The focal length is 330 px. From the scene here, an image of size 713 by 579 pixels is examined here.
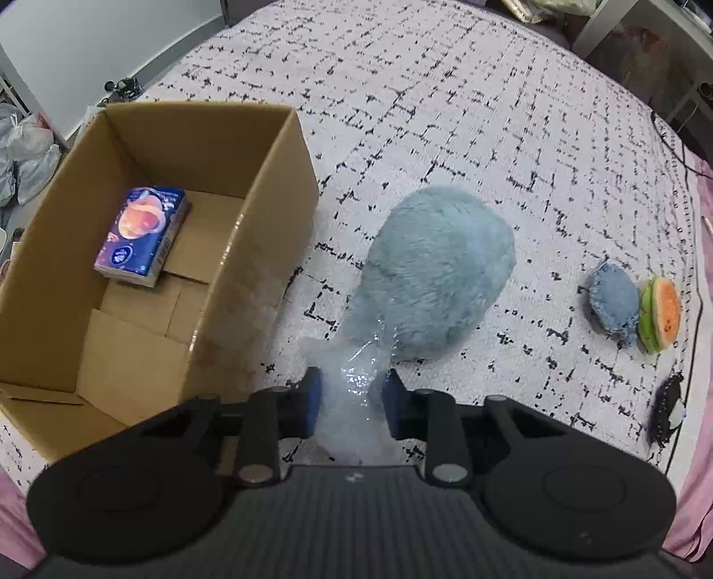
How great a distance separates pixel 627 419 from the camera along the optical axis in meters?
0.17

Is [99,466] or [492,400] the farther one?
[492,400]

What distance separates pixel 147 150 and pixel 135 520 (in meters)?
0.23

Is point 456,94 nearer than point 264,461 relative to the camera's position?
No

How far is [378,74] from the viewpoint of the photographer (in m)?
0.28

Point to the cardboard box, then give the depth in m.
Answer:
(268,214), 0.141 m

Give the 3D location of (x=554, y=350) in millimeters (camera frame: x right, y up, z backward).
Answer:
(132, -35, -189)

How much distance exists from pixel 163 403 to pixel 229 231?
125 mm

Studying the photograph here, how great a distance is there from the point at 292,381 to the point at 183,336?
0.08 m

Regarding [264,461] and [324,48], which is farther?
[324,48]

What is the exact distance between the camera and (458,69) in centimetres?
29.3

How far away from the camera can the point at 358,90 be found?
0.27 m

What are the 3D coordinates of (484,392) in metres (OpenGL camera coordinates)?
(0.078, -0.057, -0.183)

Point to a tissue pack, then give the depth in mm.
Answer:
[141, 234], 192 mm

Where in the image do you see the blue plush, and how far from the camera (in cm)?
(441, 276), 13.6 cm

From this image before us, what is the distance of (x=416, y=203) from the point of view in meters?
0.15

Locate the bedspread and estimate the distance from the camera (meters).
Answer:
[490,112], 0.268 meters

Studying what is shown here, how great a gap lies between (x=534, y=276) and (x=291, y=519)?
0.22 m

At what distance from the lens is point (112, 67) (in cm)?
76.2

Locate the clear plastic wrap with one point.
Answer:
[352,388]

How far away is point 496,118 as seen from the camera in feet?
0.87

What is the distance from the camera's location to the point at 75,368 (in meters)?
0.18
